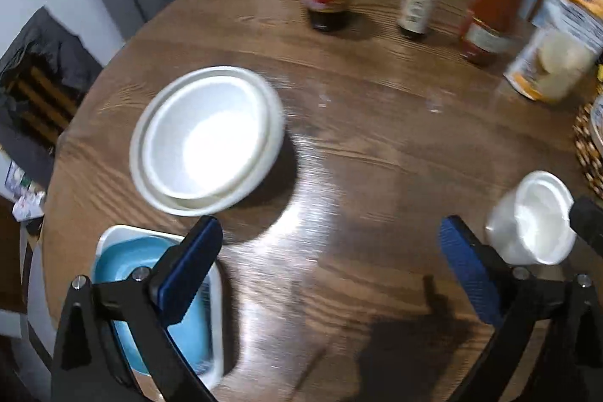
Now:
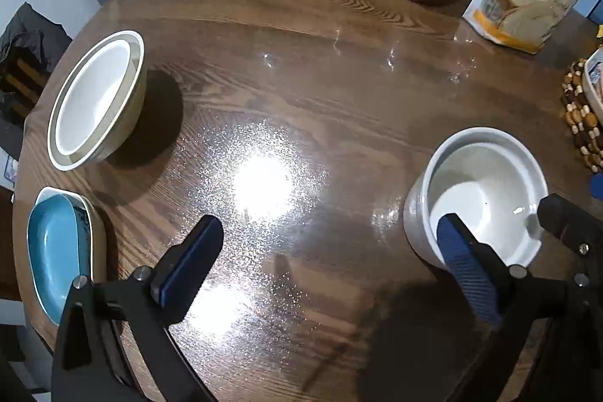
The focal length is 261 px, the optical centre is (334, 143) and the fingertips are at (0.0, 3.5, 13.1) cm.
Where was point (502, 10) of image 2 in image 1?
[538, 75]
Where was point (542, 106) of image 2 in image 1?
[557, 145]
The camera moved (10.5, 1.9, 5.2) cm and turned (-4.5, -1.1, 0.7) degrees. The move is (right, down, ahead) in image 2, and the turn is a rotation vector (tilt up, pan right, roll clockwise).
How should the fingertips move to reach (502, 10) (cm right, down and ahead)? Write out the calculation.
Match in image 1: (538, 75)
Lens distortion: too large to triangulate
Depth by eye ≈ 19.6 cm
Right of the camera ≈ 16.9 cm
Down from the camera ≈ -13.3 cm
From the fingertips = (right, down, depth) − fingertips = (16.9, -13.3, 19.6) − (0.0, 3.5, 13.1) = (16.9, -16.8, 6.5) cm
Would the fingertips close on that exact spot? no
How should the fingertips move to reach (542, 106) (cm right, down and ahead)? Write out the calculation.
Match in image 1: (557, 145)
Lens distortion: too large to triangulate
Depth by eye ≈ 20.9 cm
Right of the camera ≈ 22.1 cm
Down from the camera ≈ -4.0 cm
From the fingertips = (right, down, depth) − fingertips = (22.1, -4.0, 20.9) − (0.0, 3.5, 13.1) = (22.1, -7.5, 7.8) cm
Would the fingertips close on that exact spot? no
